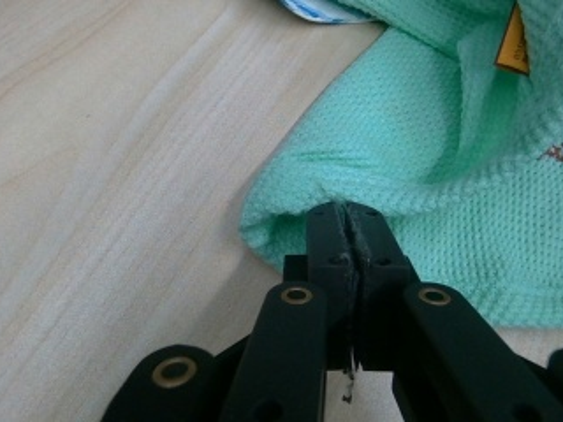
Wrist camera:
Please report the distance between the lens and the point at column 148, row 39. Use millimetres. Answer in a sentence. The distance between the lens and the point at column 148, row 39 is 131 mm.
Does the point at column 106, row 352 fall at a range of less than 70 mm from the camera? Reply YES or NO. NO
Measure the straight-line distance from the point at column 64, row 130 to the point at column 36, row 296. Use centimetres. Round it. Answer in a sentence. Between the point at column 64, row 130 and the point at column 36, row 296, the distance is 5 cm.
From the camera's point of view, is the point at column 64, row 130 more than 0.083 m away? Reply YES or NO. YES
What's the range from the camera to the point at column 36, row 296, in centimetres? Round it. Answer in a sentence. Relative to the camera, the point at column 36, row 296 sits at a depth of 11 cm.
